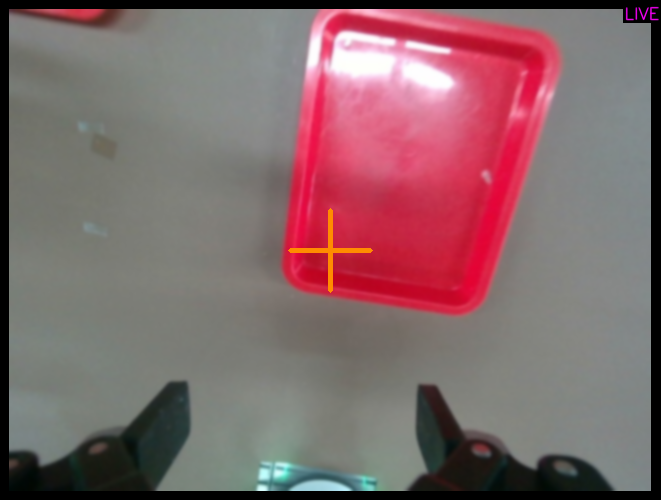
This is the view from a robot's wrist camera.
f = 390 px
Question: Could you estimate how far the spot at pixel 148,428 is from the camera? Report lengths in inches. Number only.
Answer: 4.6

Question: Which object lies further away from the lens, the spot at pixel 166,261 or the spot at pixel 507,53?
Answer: spot at pixel 166,261

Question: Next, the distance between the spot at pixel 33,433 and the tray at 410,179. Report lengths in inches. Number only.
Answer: 28.7

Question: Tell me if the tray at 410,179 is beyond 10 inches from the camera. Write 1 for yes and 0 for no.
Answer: 1

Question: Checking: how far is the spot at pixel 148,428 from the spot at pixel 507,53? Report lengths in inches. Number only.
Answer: 18.5

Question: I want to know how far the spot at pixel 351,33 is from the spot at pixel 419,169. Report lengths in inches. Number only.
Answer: 6.7

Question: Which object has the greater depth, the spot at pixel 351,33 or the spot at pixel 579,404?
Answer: spot at pixel 579,404

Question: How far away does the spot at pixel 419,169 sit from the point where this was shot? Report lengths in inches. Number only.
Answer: 18.5

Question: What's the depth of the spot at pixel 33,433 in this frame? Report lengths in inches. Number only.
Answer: 25.3

